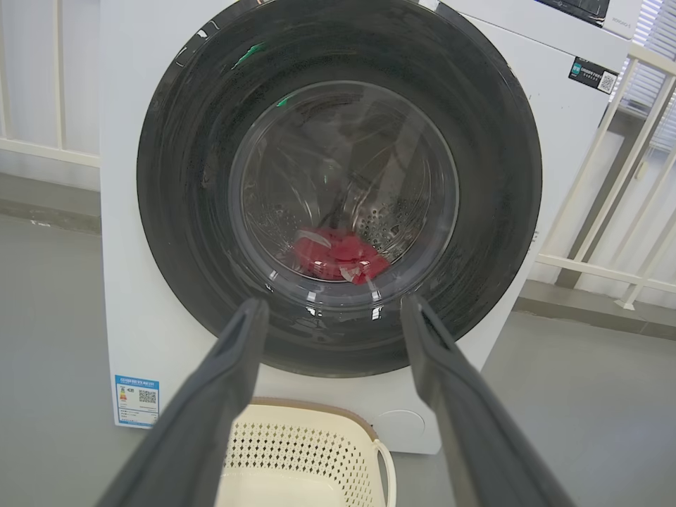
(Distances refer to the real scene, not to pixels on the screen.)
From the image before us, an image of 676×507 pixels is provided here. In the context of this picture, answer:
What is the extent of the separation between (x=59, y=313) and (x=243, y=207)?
0.578m

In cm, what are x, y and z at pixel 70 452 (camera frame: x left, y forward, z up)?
(40.0, 50.5, -29.9)

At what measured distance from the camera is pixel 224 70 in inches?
12.91

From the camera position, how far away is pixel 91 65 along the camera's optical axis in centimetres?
86.2

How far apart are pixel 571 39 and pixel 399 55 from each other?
21.5 centimetres

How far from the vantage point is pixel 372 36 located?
0.323m

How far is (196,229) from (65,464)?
0.414 meters

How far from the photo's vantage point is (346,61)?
34.3 cm

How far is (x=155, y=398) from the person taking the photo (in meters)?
0.530

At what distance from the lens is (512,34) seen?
361mm

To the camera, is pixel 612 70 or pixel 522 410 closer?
pixel 612 70

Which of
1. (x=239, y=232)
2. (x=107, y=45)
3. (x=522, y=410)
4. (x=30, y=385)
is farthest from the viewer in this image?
(x=522, y=410)

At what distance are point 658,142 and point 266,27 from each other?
1.302 metres

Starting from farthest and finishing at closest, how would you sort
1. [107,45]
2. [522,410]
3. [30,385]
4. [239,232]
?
[522,410]
[30,385]
[239,232]
[107,45]

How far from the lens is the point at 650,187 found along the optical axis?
41.93 inches

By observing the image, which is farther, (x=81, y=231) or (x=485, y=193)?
(x=81, y=231)

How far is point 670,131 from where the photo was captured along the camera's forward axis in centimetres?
100.3

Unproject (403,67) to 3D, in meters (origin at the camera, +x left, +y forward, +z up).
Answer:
(-0.068, 0.342, 0.192)

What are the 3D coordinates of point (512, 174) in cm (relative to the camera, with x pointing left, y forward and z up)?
(-19.9, 37.9, 8.9)

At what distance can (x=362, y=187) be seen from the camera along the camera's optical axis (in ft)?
1.526

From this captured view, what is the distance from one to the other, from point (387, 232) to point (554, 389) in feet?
2.602

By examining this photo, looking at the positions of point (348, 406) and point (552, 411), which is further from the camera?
point (552, 411)

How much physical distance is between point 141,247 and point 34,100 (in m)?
0.836
